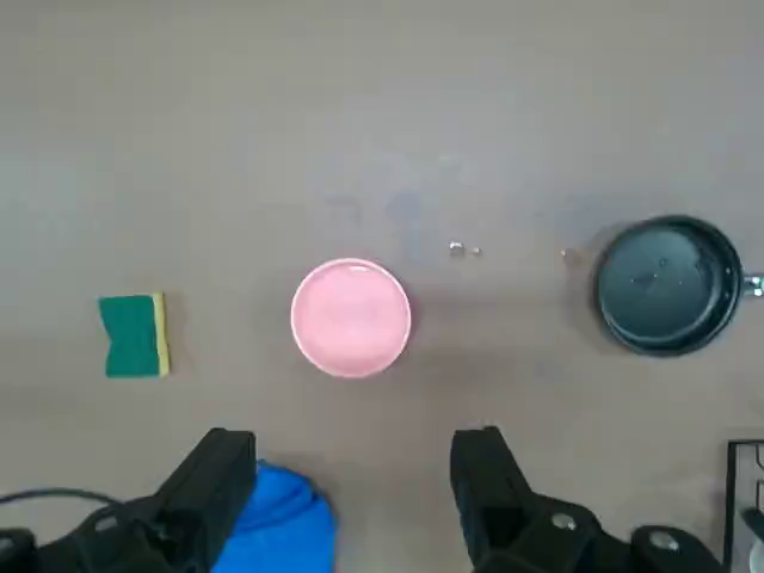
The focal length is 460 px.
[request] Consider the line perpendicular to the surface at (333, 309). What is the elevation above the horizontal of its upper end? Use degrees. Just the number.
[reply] 81
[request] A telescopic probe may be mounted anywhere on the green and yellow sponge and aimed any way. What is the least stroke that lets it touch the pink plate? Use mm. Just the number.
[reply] 169
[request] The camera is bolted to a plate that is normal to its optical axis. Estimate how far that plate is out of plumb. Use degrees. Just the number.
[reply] 82
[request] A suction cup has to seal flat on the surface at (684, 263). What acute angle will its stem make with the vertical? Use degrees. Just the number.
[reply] 0
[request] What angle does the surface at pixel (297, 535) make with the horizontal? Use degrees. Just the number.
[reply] 14
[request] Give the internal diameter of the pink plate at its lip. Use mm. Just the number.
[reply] 121
